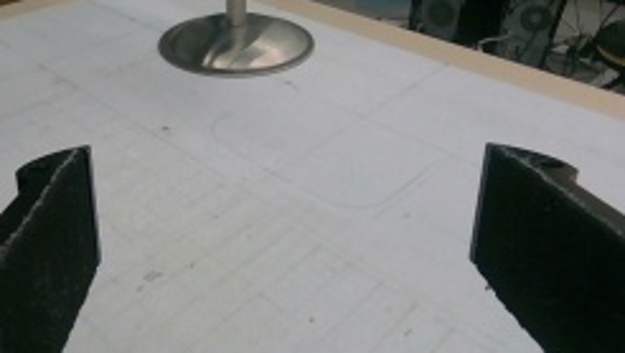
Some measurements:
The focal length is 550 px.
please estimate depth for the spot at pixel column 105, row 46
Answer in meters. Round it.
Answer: 0.50
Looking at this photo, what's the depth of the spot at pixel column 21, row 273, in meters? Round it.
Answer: 0.07
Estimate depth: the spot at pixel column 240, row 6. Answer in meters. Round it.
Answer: 0.50
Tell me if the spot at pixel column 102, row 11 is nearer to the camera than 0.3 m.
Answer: No
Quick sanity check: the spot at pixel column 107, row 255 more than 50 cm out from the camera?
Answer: No
